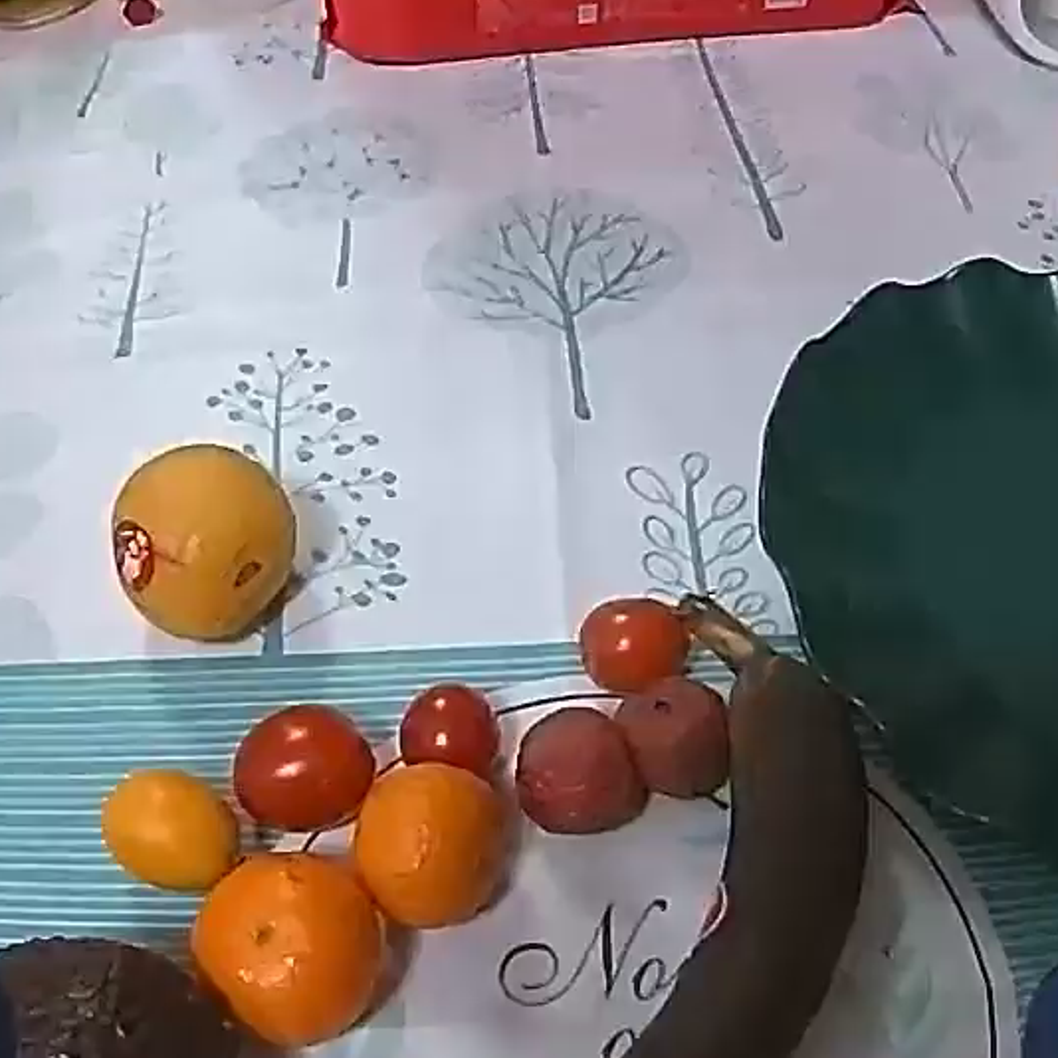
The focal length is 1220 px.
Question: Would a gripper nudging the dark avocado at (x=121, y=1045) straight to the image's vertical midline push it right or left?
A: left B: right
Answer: B: right

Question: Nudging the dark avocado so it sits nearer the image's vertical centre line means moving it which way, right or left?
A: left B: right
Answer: B: right

